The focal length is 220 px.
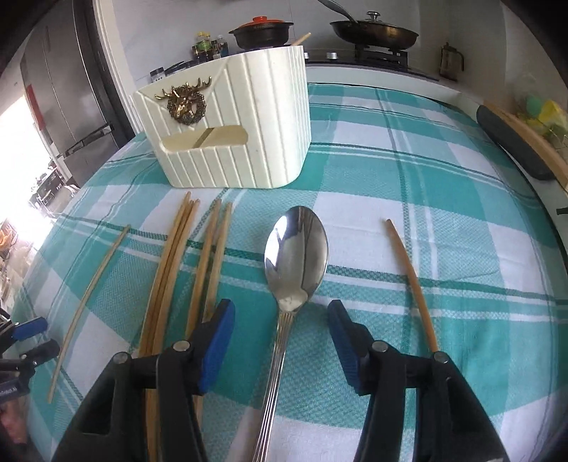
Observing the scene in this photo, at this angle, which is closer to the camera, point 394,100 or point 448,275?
point 448,275

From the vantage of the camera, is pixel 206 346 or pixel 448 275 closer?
pixel 206 346

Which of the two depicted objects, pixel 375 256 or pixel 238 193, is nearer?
pixel 375 256

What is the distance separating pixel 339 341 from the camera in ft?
0.299

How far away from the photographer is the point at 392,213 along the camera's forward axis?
0.163m

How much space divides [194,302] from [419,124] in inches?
15.97

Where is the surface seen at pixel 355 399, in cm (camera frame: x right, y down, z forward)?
(4.0, 8.2, 9.0)

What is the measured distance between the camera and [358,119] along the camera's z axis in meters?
0.286

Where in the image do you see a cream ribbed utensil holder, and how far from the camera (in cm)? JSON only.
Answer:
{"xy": [249, 135], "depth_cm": 15.4}

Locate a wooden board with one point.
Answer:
(539,143)

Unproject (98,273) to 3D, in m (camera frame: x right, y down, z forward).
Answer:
(-0.189, 0.029, 0.168)

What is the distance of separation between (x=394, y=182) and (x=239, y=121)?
152 mm

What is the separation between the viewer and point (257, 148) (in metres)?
0.163

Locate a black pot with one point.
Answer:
(260, 33)

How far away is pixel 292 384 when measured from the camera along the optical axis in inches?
3.97

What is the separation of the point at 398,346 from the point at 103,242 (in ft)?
0.976

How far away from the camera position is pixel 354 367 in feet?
0.231

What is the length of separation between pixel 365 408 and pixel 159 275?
16.5cm

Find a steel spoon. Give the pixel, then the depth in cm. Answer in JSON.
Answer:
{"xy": [296, 256], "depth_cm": 13.2}

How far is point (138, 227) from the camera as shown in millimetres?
199

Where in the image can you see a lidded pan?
(371, 31)

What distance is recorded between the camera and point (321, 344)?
113 mm
